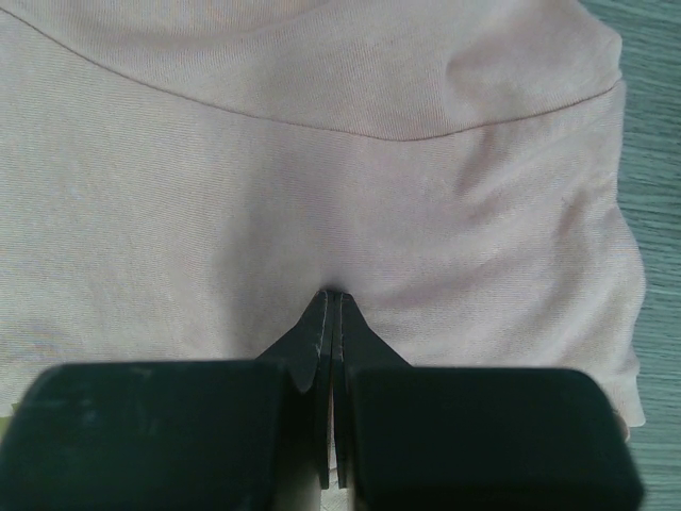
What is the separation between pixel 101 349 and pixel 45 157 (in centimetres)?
6.6

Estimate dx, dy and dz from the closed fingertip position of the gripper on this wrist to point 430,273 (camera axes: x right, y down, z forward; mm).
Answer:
(35, -11, 3)

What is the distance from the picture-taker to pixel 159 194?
13.6 centimetres

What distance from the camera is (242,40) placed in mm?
130

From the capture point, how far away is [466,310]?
0.511 feet

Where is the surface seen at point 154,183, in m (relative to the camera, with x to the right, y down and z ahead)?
(-0.061, -0.023, 0.135)

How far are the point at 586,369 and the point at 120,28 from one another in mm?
202

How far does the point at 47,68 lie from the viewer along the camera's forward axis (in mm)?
124

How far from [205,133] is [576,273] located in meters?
0.141

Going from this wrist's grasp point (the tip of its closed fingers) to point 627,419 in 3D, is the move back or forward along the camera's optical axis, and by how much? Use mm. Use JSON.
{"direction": "forward", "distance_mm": 20}

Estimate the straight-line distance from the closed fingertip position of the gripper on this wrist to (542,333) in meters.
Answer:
0.081

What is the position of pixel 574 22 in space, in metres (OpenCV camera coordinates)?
(0.075, -0.075, 0.133)

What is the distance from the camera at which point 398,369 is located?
3.5 centimetres

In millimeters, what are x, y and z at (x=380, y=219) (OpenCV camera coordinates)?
(13, -12, 146)

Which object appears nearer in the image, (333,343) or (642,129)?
(333,343)

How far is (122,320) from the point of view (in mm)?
142

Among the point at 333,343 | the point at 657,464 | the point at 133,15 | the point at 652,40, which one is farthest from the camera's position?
the point at 657,464

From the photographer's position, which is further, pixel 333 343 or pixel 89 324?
pixel 89 324

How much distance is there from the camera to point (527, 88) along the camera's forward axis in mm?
137

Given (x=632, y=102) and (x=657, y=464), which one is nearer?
(x=632, y=102)

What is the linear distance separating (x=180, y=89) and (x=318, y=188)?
5.3 centimetres

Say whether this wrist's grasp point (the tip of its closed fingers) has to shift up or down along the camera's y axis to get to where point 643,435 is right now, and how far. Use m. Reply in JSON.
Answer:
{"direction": "down", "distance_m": 0.063}

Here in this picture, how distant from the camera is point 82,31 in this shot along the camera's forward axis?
0.406 ft

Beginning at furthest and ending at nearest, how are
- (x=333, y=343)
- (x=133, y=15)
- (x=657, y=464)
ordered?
(x=657, y=464) → (x=133, y=15) → (x=333, y=343)

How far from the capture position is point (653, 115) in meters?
0.154

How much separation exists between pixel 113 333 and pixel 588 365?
0.580 ft

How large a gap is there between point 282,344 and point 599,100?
131mm
